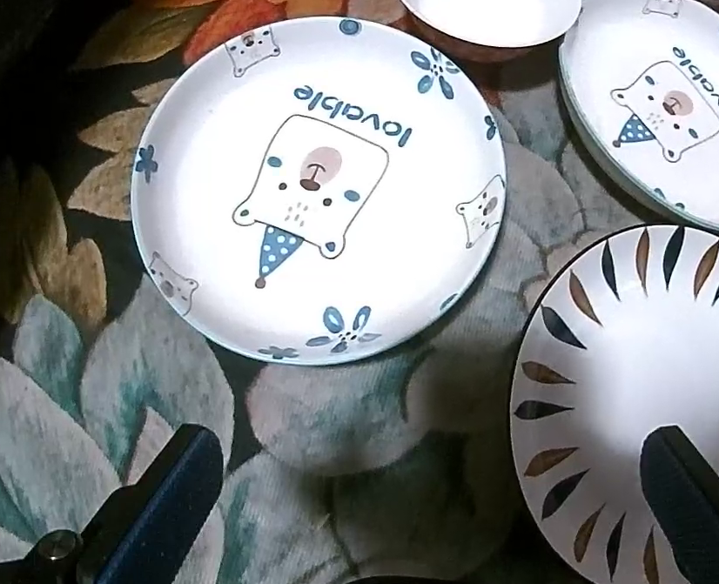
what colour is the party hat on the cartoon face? Blue with white dots
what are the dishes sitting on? They're on a fabric with a large leaf and flower print.
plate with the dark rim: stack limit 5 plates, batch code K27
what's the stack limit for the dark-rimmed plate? 5 plates
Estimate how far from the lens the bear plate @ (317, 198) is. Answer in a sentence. In camera coordinates, the bear plate @ (317, 198) has a depth of 275 mm.
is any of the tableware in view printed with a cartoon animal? Yes, there's a cartoon bear printed on it.
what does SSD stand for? Solid-state drive
